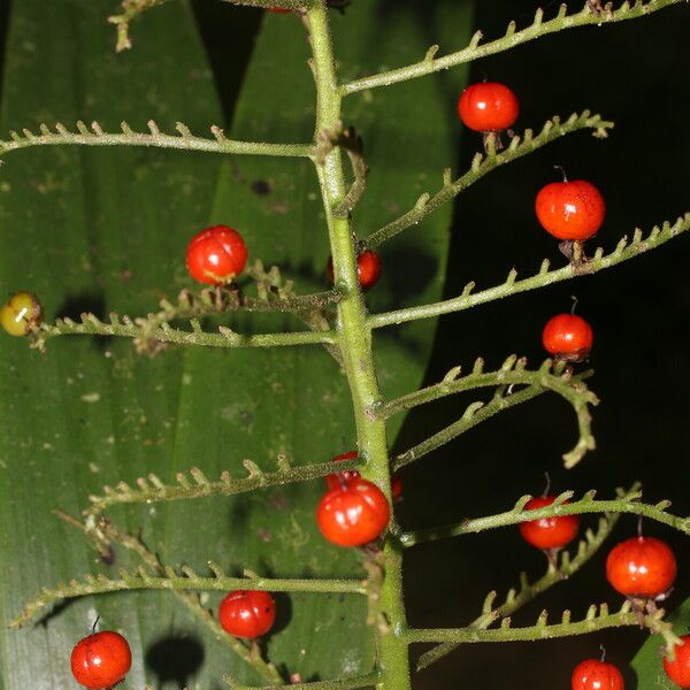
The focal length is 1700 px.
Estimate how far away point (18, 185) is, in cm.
25.2
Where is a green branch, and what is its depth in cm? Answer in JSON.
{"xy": [182, 583], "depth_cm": 18.9}
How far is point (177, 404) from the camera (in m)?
0.243
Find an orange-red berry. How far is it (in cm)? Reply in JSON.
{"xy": [353, 514], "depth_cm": 17.0}
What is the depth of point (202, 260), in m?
0.178
